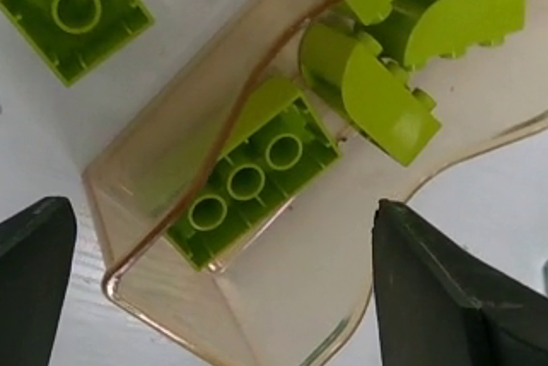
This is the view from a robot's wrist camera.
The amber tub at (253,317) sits 9 in from the camera.
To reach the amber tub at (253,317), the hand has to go right.
